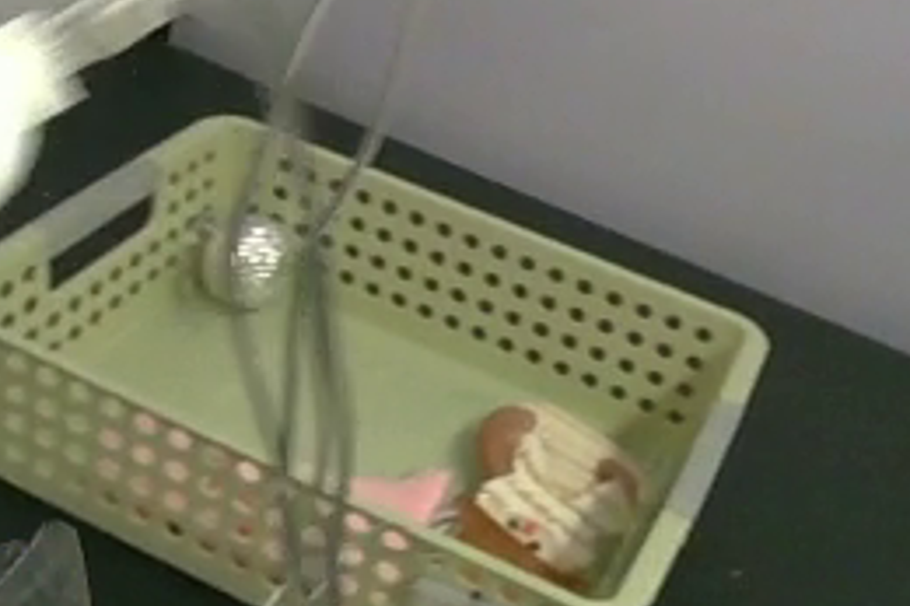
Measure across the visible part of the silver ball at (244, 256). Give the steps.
Physical size: about 4.5 cm
Edge pixels: (228, 302), (259, 216)
Size in pixels = sqrt((259 - 228)^2 + (302 - 216)^2) = 91 px
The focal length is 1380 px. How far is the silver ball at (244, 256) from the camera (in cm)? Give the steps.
Distance = focal length * physical size / size in pixels = 1380 * 4.5 / 91 = 68.2 cm
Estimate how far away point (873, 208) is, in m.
0.820
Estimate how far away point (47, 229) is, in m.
0.581
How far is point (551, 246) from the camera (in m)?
0.652
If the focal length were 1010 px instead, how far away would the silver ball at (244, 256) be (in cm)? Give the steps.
Distance = focal length * physical size / size in pixels = 1010 * 4.5 / 91 = 49.9 cm
